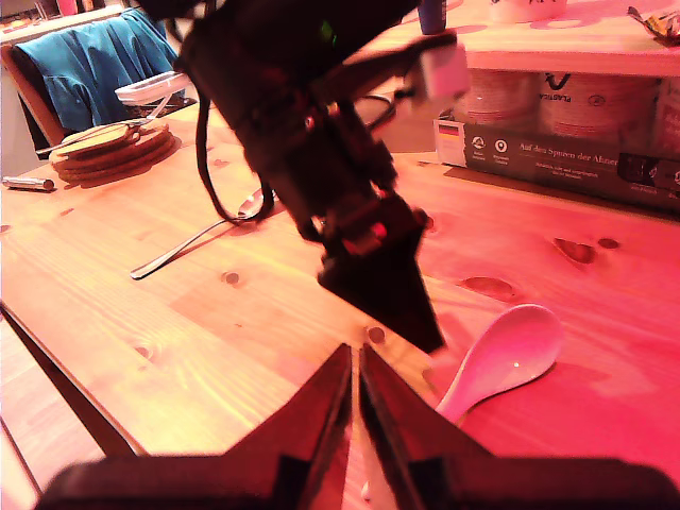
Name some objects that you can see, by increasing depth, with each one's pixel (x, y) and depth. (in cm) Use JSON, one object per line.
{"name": "white plastic spoon", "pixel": [525, 340], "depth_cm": 29.7}
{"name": "wooden shelf", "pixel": [592, 36], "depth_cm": 40.0}
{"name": "cardboard box", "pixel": [584, 166], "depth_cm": 45.0}
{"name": "metal spoon", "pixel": [254, 202], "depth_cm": 54.9}
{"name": "round wooden coaster", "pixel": [96, 138], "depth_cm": 74.1}
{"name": "silver metal cylinder", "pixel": [19, 183], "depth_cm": 76.4}
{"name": "round wooden coaster", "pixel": [149, 137], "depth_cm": 76.8}
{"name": "round wooden coaster", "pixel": [164, 150], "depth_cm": 78.6}
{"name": "clear plastic container", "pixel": [150, 90], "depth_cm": 90.5}
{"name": "blue cloth", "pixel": [82, 68], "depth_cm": 118.2}
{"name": "wooden chair", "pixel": [37, 102], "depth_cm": 118.2}

